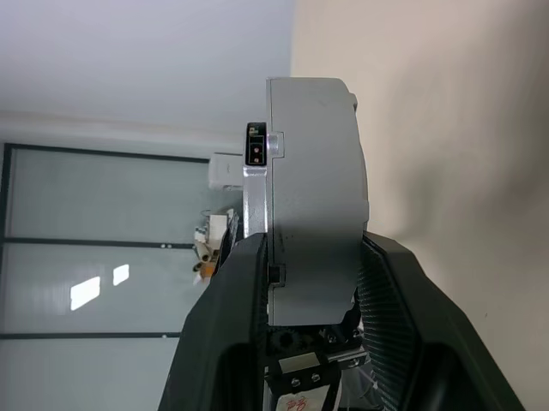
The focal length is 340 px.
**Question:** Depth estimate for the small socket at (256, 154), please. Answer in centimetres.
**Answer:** 11.1 centimetres

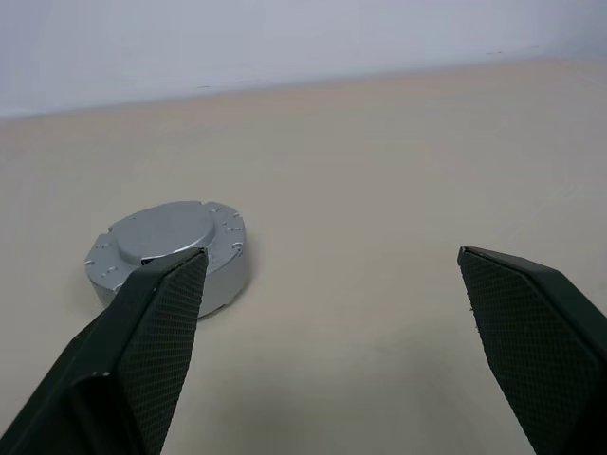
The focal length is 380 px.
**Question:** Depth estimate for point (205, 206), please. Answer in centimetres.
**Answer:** 24.2 centimetres

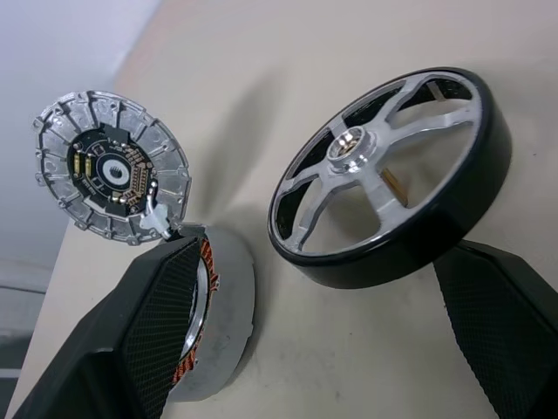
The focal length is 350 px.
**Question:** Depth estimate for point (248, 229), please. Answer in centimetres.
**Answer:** 19.7 centimetres

